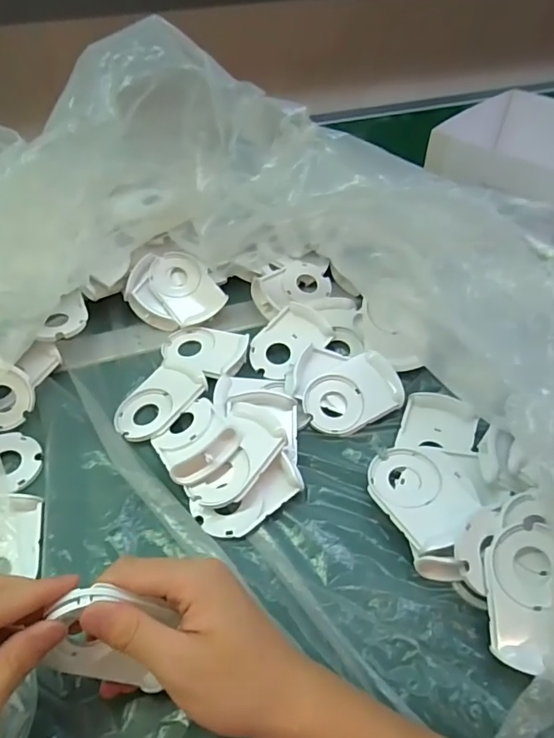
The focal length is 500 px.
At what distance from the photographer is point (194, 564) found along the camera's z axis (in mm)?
274

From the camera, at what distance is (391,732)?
0.243m

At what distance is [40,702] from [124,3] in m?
2.222

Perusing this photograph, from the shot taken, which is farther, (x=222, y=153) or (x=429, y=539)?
(x=222, y=153)

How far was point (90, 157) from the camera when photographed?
1.333ft

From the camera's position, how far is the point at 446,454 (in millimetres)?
400

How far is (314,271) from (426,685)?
38.5 centimetres

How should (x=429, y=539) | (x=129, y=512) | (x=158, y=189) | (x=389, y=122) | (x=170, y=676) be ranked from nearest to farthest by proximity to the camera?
1. (x=170, y=676)
2. (x=429, y=539)
3. (x=129, y=512)
4. (x=158, y=189)
5. (x=389, y=122)

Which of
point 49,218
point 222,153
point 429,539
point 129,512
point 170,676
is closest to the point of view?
point 170,676

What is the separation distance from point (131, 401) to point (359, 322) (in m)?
0.222

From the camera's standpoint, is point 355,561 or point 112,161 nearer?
point 355,561

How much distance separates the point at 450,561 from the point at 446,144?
491 millimetres

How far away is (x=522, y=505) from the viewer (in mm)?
336

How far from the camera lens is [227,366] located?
45.7 cm

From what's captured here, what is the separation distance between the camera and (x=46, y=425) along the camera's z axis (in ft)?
1.387

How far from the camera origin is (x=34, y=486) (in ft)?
1.277

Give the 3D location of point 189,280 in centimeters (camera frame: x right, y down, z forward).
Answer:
(-9.0, -9.1, 51.9)

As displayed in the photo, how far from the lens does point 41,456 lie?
409 millimetres

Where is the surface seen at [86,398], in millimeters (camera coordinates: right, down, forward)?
(-168, 26, 440)

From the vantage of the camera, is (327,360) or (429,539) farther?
(327,360)

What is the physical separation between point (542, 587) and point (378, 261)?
284 mm

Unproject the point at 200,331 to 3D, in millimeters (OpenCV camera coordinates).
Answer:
(-76, -37, 502)

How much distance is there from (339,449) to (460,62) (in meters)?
2.000
